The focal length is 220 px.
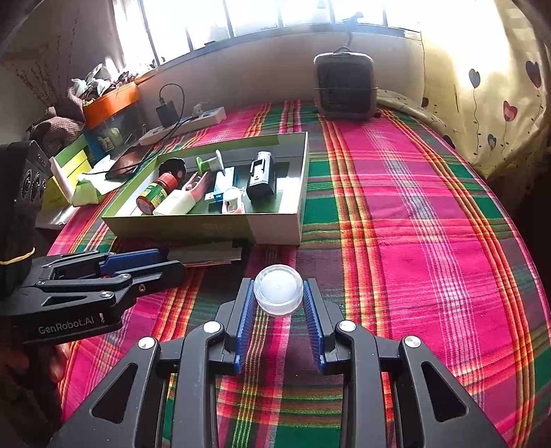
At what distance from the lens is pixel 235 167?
28.8 centimetres

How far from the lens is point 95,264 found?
5.19 inches

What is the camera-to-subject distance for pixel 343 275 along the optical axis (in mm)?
151

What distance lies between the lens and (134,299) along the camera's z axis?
0.346ft

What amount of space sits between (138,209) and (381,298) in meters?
0.307

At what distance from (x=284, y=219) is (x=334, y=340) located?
0.100 m

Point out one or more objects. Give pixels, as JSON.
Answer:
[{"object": "clear round jar", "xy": [277, 288]}]

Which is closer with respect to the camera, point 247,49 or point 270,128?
point 270,128

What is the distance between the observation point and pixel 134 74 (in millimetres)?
488

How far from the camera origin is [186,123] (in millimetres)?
476

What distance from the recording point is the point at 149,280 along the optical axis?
11.7 centimetres

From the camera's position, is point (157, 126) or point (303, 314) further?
point (157, 126)

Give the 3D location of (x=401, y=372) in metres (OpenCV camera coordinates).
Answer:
(0.045, 0.053, 0.055)

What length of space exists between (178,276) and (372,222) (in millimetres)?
164

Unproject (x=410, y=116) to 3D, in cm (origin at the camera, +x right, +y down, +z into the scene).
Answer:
(29.2, -23.5, 36.7)

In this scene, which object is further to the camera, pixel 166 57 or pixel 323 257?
pixel 166 57

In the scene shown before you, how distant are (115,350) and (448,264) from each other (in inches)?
11.33

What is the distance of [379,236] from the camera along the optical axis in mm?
168
